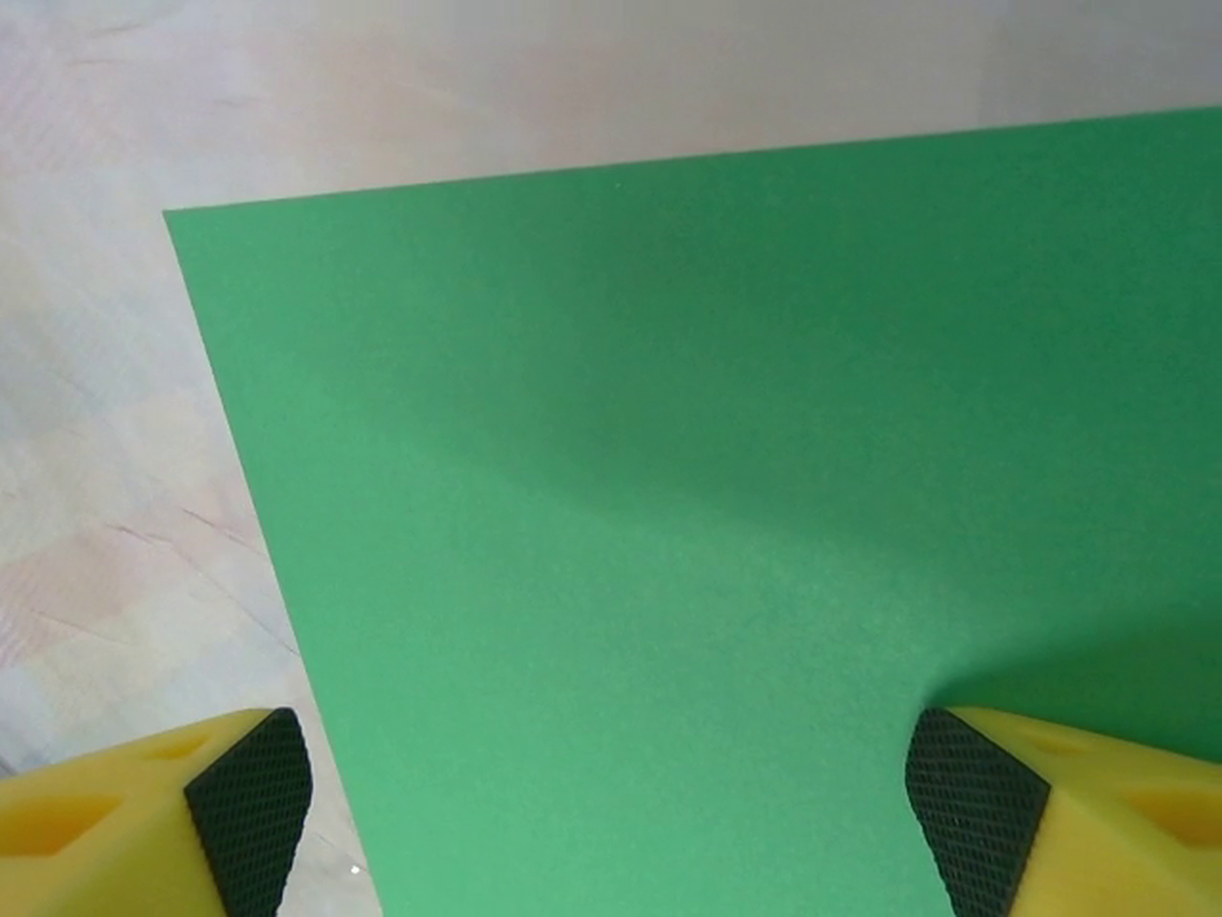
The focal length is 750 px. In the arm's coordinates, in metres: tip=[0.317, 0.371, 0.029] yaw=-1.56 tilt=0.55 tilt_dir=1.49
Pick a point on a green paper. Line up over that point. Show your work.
Green paper: pixel (663, 472)
Going straight down, the gripper lands at: (682, 658)
Offset right in the image ≈ -0.003 m
Offset up in the image ≈ 0.029 m
Image right, in the arm's axes = (cos(yaw), sin(yaw)) = (cos(-1.56), sin(-1.56)) = (0.011, -1.000)
Image up, in the arm's axes = (-sin(yaw), cos(yaw)) = (1.000, 0.011)
Move = offset right * image right + offset up * image up = -0.003 * (0.011, -1.000) + 0.029 * (1.000, 0.011) = (0.029, 0.003) m
Goal = tip + move = (0.317, 0.371) + (0.029, 0.003) = (0.346, 0.374) m
Distance to move = sqrt(0.029^2 + 0.003^2) = 0.029 m
Lined up already (within 0.02 m)? 0.029 >= 0.02, so no
